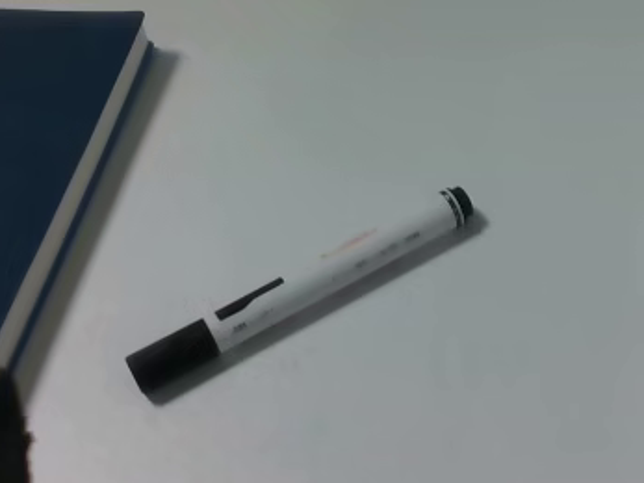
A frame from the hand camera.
Query: How far ahead along the tool axis is the white pen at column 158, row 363 from the TCP?
A: 53.7 centimetres B: 11.6 centimetres C: 25.0 centimetres D: 5.4 centimetres
Result: C
Query: Do you need to move left to be aligned with the white pen?
A: Yes B: No
Result: A
